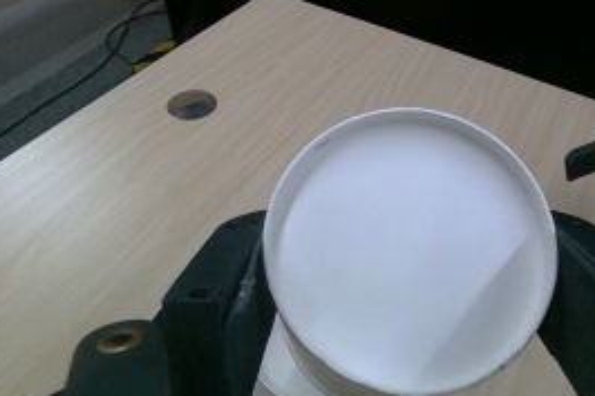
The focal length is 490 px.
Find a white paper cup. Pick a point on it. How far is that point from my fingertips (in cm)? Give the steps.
Where the fingertips would meet: at (397, 247), depth ≈ 11.4 cm
White paper cup: at (408, 249), depth ≈ 8.6 cm
Forward = object depth − fingertip depth = 8.6 − 11.4 = -2.8 cm
Right of the fingertips ≈ 0.0 cm
Down from the fingertips ≈ -0.1 cm
Distance = √(forward² + right² + down²) = √((-2.8)² + 0.0² + (-0.1)²) = 2.8 cm
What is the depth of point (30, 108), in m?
1.477
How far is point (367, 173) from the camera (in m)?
0.088
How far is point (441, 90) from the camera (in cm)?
53.1
